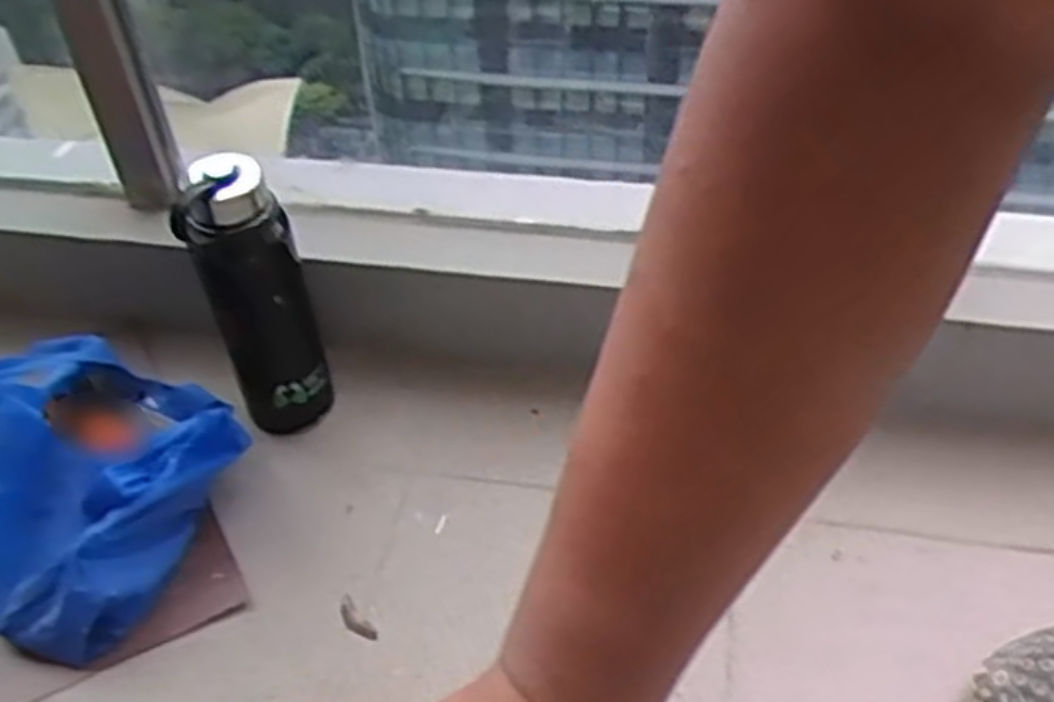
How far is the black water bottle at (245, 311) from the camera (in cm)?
94.9
